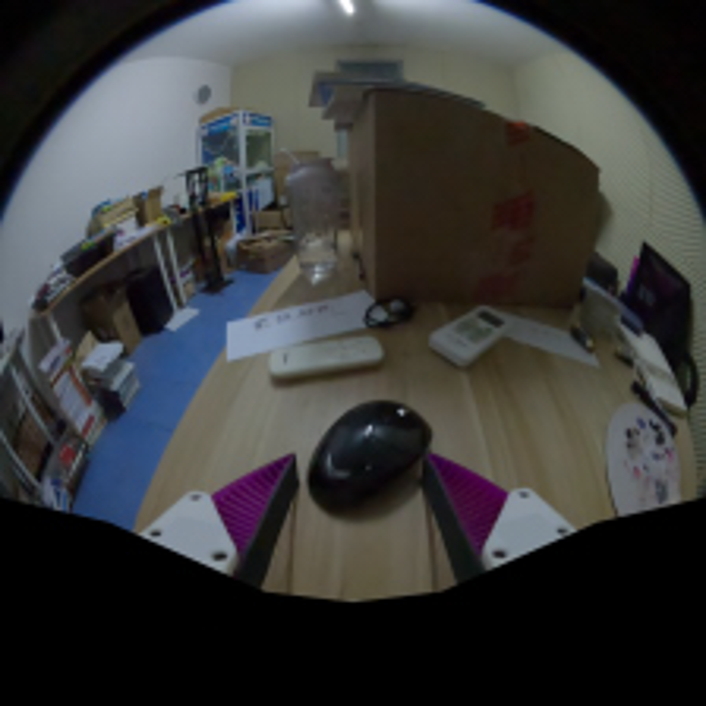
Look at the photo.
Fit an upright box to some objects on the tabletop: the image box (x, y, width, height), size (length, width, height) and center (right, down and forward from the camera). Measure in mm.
- black computer mouse: [309, 400, 123, 111], [88, 53, 44], [9, 74, 186] mm

